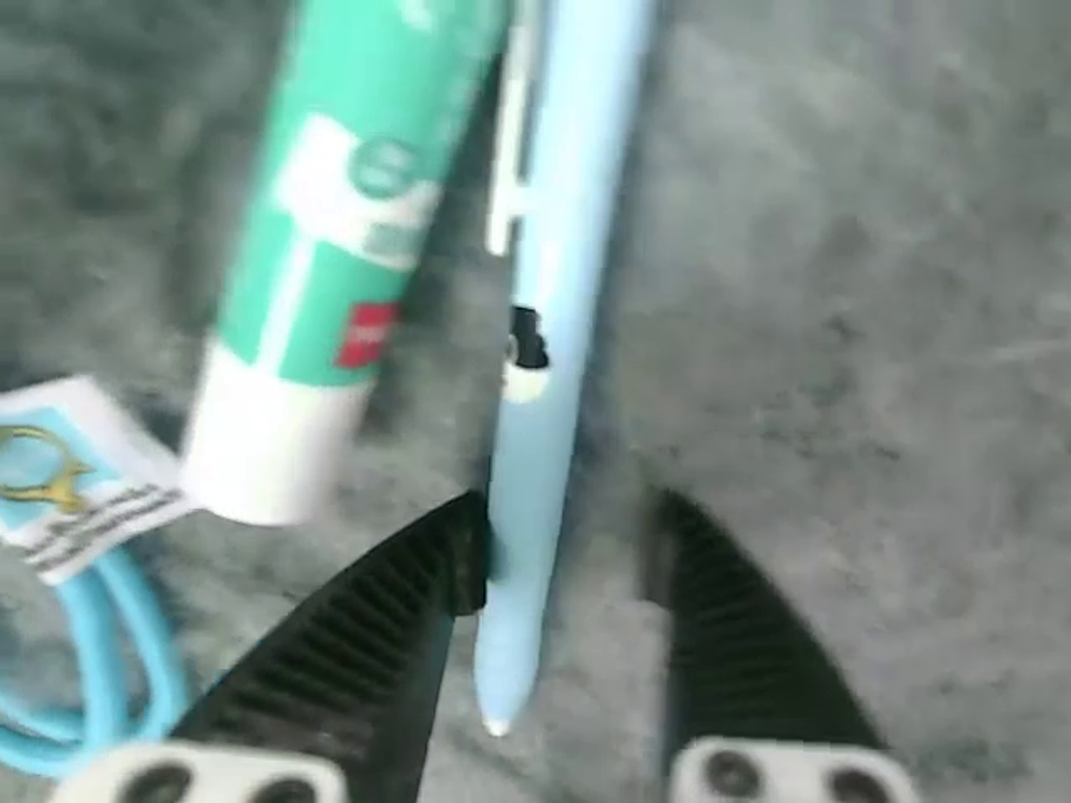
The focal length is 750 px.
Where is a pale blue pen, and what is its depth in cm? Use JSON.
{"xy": [593, 42], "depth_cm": 8.1}
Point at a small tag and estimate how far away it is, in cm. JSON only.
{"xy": [87, 480], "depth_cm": 11.3}
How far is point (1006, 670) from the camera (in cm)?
13.0
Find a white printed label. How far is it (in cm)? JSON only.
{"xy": [347, 188], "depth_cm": 7.8}
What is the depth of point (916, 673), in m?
0.13
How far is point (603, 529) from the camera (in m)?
0.12
